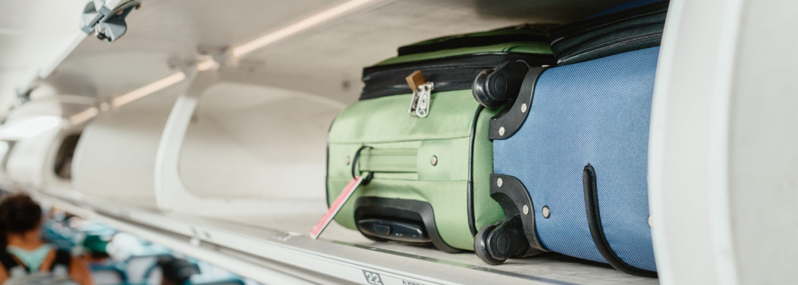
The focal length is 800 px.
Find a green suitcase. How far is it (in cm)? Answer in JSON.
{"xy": [425, 141], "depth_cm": 128.5}
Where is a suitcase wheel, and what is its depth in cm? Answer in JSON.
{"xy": [500, 241], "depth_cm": 112.8}
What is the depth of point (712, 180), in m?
0.698
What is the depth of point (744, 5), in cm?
70.0
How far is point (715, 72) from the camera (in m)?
0.703
